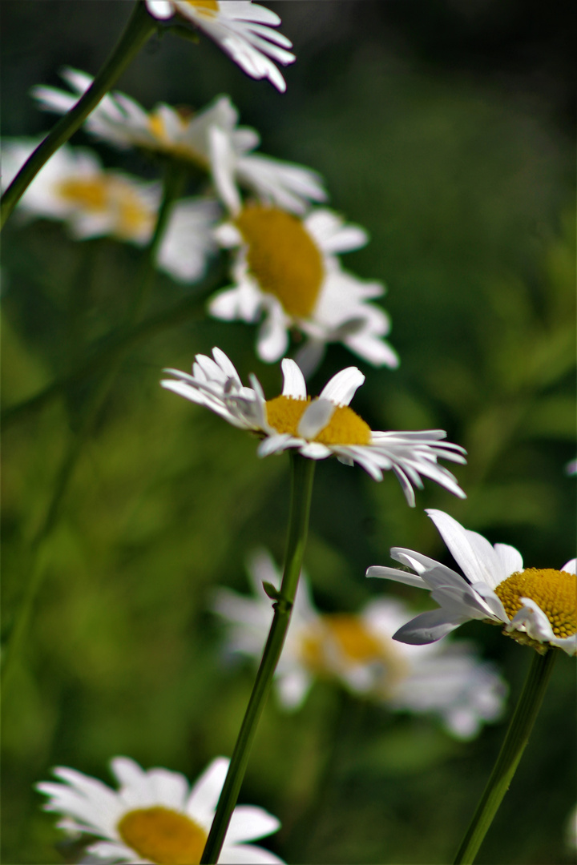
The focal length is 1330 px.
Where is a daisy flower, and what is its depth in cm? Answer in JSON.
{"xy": [316, 423], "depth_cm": 20.3}
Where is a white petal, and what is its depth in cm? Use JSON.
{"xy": [470, 550], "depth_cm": 20.9}
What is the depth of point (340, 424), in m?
0.21
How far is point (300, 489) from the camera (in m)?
0.20
